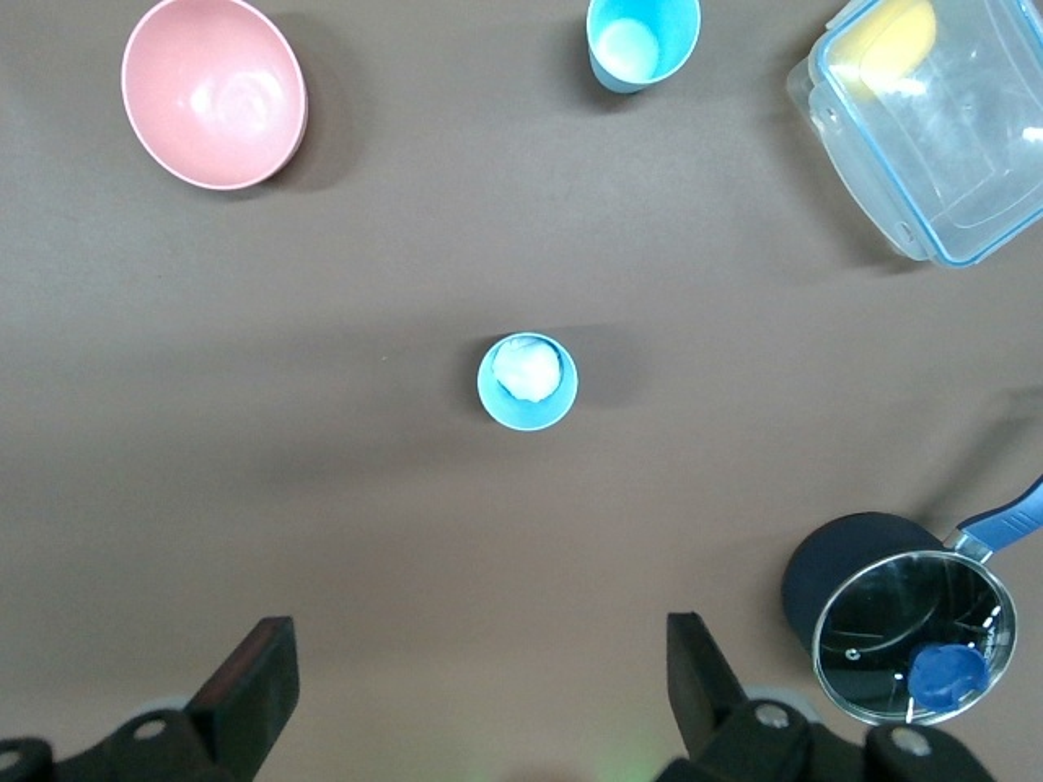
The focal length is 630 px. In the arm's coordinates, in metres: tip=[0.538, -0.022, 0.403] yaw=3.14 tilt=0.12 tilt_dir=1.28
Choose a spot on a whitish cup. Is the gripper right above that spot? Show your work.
Whitish cup: pixel (527, 380)
Going straight down, the gripper lands at: (523, 359)
Gap right in the image ≈ 0.003 m
Gap up in the image ≈ -0.018 m
Image right, in the arm's axes = (cos(yaw), sin(yaw)) = (cos(3.14), sin(3.14)) = (-1.000, 0.002)
Image up, in the arm's axes = (-sin(yaw), cos(yaw)) = (-0.002, -1.000)
Move = gap right · image right + gap up · image up = 0.003 · (-1.000, 0.002) + (-0.018) · (-0.002, -1.000) = (-0.003, 0.018) m
New position = tip + move = (0.538, -0.022) + (-0.003, 0.018) = (0.535, -0.004) m
Distance to move = √((-0.003)² + 0.018²) = 0.018 m
Lined up (within 0.02 m)? 0.018 < 0.02, so yes
